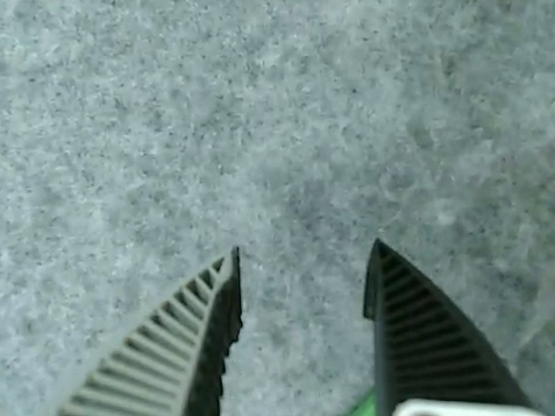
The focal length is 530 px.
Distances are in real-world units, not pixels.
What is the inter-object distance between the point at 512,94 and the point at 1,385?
0.558ft

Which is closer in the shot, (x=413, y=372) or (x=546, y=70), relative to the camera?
(x=413, y=372)

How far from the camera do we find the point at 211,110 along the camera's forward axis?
15.2 cm

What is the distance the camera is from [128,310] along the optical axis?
6.11 inches

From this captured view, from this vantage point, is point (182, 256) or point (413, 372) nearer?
point (413, 372)

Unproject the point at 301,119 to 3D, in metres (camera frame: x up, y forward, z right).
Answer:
(0.026, 0.152, 0.007)

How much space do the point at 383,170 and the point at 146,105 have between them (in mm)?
70

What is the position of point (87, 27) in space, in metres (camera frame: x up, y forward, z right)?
(0.051, 0.149, -0.053)

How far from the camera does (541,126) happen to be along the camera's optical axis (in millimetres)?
146

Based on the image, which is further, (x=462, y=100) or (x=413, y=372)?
(x=462, y=100)

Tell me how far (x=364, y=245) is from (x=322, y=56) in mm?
55

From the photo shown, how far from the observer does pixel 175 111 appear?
0.496ft

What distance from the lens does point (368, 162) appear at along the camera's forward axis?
0.15m

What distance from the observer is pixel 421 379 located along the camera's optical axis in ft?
0.28

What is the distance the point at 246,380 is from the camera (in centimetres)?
15.6

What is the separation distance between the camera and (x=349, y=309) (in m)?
0.15

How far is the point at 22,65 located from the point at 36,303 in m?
0.07

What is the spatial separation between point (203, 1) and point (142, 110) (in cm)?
3.5

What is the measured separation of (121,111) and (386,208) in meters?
0.08

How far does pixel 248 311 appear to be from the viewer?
154mm

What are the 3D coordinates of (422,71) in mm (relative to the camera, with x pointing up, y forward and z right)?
(38, 147, 41)
